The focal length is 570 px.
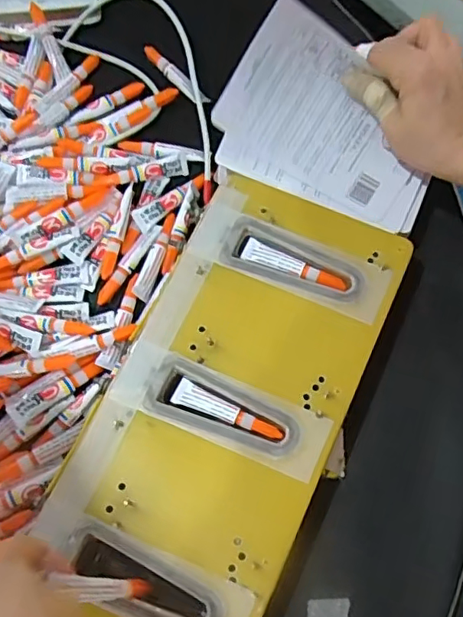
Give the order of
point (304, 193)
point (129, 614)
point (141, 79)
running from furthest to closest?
point (141, 79), point (304, 193), point (129, 614)

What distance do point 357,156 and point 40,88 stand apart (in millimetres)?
303

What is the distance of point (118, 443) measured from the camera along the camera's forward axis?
40.1 cm

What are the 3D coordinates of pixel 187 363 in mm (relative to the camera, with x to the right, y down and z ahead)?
(-33, 43, 423)

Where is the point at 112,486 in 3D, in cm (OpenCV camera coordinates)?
(-8.3, 12.6, 38.9)

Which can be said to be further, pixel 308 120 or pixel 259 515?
pixel 308 120

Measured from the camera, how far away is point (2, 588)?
24.5 centimetres

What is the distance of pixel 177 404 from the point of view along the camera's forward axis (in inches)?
16.36

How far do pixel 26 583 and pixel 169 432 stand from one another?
0.533 feet

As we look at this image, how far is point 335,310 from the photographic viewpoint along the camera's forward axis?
43.4 cm

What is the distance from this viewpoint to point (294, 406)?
0.41 meters

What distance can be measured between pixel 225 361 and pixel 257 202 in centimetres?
13.9

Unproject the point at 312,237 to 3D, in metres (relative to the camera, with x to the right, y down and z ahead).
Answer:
(0.066, -0.055, 0.461)

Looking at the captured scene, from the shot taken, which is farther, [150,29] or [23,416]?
[150,29]

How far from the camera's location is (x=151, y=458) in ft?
1.30

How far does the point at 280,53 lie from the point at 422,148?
13.2cm

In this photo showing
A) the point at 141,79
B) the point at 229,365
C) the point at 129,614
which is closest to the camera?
the point at 129,614

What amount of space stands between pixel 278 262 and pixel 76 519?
0.803 ft

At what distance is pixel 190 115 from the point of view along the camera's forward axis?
560 mm

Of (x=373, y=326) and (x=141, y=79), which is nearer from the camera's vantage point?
(x=373, y=326)

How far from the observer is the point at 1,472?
41.6 centimetres

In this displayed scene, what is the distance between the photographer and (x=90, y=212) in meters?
0.51

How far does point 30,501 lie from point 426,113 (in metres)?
0.41
